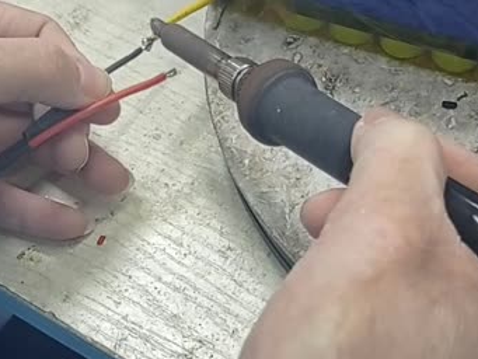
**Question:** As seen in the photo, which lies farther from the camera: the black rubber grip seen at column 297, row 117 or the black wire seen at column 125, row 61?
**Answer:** The black wire.

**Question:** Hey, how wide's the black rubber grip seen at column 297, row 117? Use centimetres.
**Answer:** 2.1 centimetres.

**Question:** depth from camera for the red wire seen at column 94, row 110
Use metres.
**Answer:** 0.555 metres.

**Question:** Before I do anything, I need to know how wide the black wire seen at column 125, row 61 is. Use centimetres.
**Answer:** 0.3 centimetres.

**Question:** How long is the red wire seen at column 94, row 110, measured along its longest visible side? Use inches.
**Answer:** 2.2 inches.

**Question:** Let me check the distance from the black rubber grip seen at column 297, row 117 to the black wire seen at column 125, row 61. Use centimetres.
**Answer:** 15.1 centimetres.

